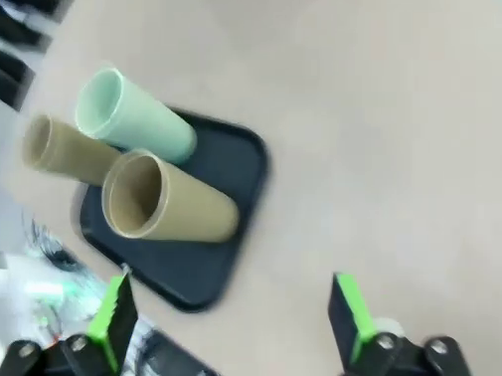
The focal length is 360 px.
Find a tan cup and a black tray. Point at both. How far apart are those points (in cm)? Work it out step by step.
Tan cup: pixel (138, 206), depth: about 40.9 cm
Black tray: pixel (189, 273), depth: about 49.3 cm
Offset across the image: about 11.0 cm
Depth offset = 49.3 - 40.9 = 8.4 cm
Straight-line distance = sqrt(offset across the image^2 + depth offset^2) = sqrt(11.0^2 + 8.4^2) = 13.8 cm
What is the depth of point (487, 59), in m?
0.34
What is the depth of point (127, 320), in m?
0.12
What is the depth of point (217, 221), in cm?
43.3
